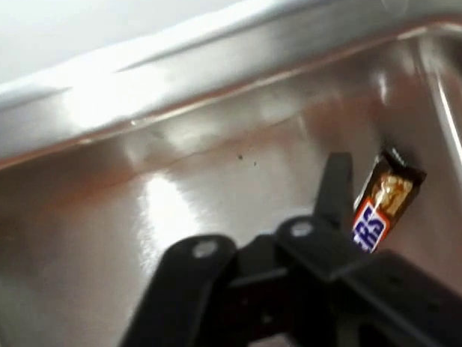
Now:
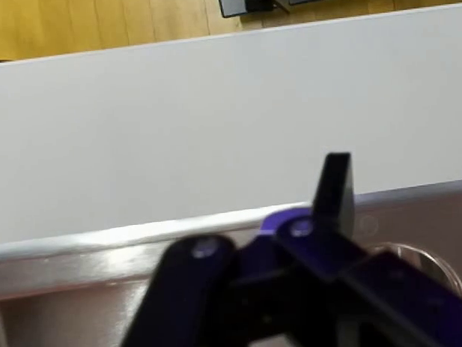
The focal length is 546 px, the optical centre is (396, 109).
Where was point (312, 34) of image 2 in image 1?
out of view
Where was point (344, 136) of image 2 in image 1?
out of view
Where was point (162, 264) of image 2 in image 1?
on the gripper
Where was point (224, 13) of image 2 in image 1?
out of view
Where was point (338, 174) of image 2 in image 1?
on the gripper
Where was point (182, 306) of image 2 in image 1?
on the gripper
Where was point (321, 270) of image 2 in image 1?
on the gripper
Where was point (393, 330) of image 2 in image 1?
on the gripper
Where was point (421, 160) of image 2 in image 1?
out of view
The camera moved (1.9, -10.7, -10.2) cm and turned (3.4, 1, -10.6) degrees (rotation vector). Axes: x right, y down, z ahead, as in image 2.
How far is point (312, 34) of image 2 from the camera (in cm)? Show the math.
In image 1: out of view, so can't triangulate
Depth by eye ≈ 34.4 cm
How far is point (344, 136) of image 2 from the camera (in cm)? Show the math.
In image 1: out of view, so can't triangulate
Depth by eye ≈ 34.9 cm
